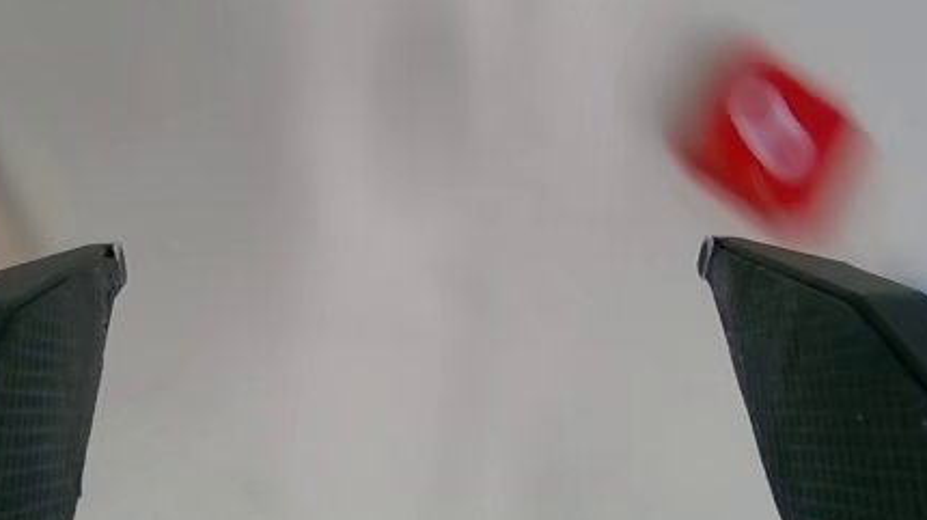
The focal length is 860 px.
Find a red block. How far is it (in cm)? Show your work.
Location: (770, 141)
Endpoints: (708, 98), (837, 187)
Apparent span = sqrt((837 - 708)**2 + (187 - 98)**2) = 157 px
True span ~ 3.4 cm
Distance = focal length * true span / apparent span = 860 * 3.4 / 157 = 18.6 cm
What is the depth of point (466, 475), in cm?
16.4
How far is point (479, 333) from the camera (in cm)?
17.4
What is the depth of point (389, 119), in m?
0.185
